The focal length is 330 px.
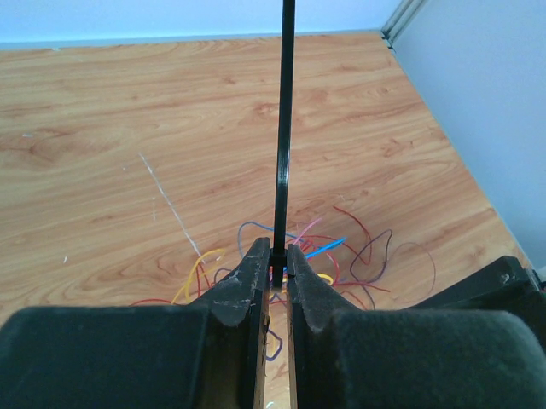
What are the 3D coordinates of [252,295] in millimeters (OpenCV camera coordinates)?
(-7, 23, 86)

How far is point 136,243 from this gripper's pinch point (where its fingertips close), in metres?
0.29

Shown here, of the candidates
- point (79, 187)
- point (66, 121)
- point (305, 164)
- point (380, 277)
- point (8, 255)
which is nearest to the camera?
point (8, 255)

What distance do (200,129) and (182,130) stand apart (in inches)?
1.05

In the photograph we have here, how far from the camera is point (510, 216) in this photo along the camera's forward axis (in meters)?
0.67

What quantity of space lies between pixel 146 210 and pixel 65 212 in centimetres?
8.6

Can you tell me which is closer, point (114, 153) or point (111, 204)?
point (111, 204)

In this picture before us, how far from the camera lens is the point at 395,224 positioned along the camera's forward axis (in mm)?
529

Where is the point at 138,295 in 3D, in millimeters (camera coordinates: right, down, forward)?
(-153, 96, 363)

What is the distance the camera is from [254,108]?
52.6 cm

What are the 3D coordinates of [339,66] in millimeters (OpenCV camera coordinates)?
(119, -272, 641)

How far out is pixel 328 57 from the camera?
64.2 centimetres

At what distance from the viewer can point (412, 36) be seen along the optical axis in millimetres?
748

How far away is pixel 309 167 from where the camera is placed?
515 mm

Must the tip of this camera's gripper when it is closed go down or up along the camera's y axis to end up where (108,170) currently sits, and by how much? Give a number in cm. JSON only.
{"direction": "up", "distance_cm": 6.4}

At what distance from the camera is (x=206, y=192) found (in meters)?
0.44

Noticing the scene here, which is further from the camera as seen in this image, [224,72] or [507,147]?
[507,147]

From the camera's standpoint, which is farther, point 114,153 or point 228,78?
point 228,78

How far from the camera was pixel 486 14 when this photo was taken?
0.61m

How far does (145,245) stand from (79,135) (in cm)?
16.6

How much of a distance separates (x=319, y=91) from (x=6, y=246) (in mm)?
501

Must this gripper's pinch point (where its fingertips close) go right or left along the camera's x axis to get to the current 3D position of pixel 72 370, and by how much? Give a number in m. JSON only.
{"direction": "left", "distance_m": 0.018}

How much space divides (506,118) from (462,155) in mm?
112

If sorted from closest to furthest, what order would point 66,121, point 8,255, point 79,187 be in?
1. point 8,255
2. point 79,187
3. point 66,121

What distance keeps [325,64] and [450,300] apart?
50.6 cm

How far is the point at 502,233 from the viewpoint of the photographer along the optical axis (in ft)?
2.00

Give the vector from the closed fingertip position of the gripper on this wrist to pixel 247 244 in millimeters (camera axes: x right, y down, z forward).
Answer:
(-38, 30, 281)
